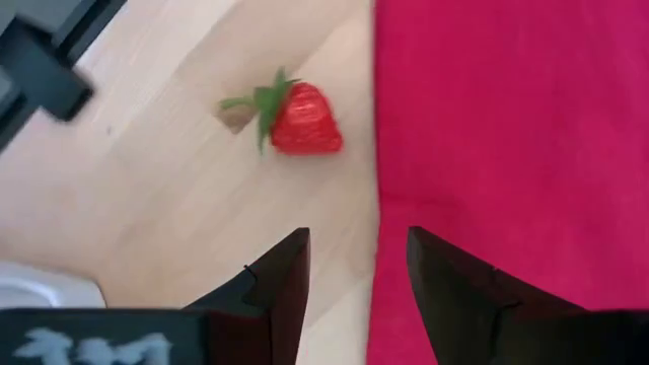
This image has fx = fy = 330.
Question: L/R offset to the red strawberry @ [300, 121] from the tips? (in mm) Format: JSON Positive means right.
Answer: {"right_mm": -21}

Question: how much further does the gripper need to advance to be level with the red strawberry @ [300, 121]
(in mm) Format: JSON
Answer: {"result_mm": 35}

